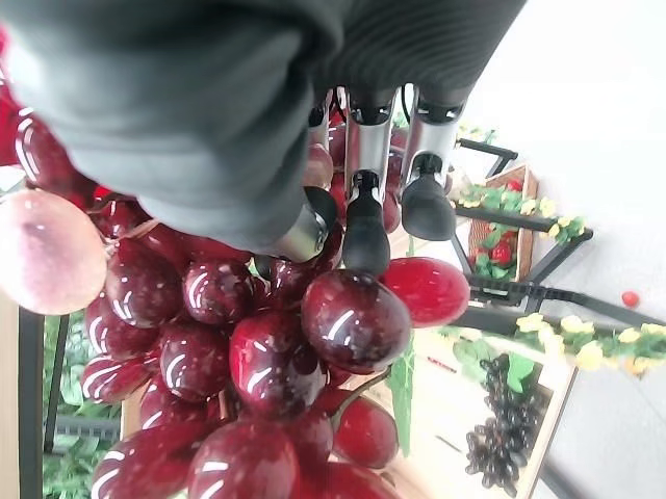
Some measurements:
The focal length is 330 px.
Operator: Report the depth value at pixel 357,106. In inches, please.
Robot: Pixel 357,106 appears at a camera distance of 4.7 in.
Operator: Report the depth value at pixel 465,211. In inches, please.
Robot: Pixel 465,211 appears at a camera distance of 35.3 in.
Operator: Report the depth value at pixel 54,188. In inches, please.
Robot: Pixel 54,188 appears at a camera distance of 4.2 in.
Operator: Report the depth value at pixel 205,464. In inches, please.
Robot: Pixel 205,464 appears at a camera distance of 3.1 in.
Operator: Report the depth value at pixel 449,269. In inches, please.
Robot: Pixel 449,269 appears at a camera distance of 5.2 in.
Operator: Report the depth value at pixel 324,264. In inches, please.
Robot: Pixel 324,264 appears at a camera distance of 4.4 in.
